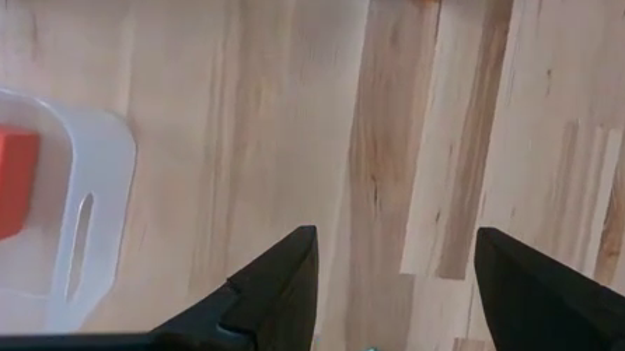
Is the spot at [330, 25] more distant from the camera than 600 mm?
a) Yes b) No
b) No
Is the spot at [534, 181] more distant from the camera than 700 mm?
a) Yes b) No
b) No
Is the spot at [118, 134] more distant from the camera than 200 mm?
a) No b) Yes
b) Yes
